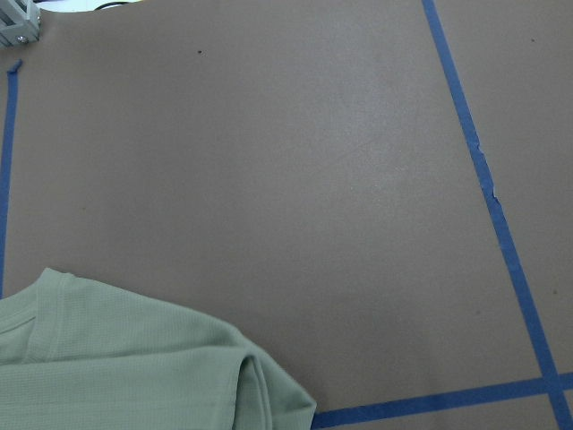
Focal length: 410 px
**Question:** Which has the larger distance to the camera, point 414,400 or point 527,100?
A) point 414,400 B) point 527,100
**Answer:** B)

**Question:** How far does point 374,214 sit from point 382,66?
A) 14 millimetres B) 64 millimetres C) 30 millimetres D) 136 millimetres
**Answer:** D)

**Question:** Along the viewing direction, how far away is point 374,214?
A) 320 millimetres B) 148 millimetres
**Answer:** A)

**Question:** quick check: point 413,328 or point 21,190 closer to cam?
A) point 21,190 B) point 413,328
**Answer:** B)

